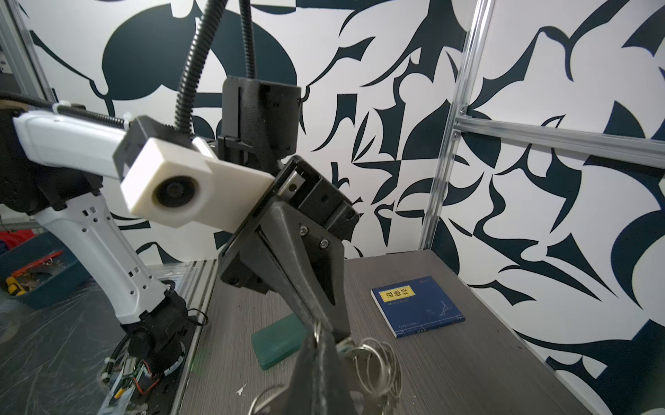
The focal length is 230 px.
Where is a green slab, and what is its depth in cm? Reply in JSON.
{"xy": [275, 340], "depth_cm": 48.9}
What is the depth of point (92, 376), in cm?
43.9
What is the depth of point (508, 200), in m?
0.568
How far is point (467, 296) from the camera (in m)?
0.629
